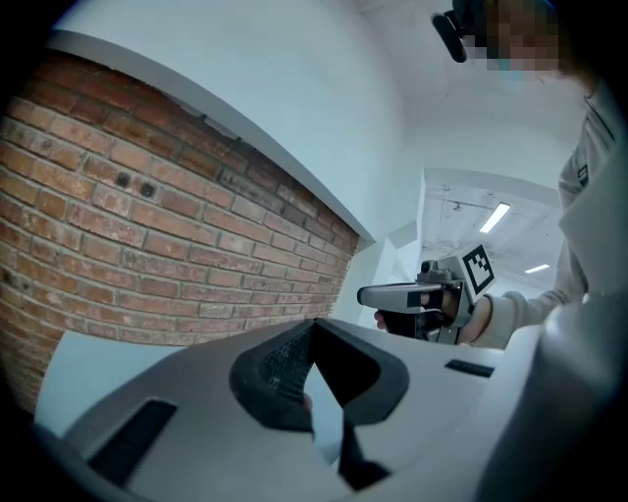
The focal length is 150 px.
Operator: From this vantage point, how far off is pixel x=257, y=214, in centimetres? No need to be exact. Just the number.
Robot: 47
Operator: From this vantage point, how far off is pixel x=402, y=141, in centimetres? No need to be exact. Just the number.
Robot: 110
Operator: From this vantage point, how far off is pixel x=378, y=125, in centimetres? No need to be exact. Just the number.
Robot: 67
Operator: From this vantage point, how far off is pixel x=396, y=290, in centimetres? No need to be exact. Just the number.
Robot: 16
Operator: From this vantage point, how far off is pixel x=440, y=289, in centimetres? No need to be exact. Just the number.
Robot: 15
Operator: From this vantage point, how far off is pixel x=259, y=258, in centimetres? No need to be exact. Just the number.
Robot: 51
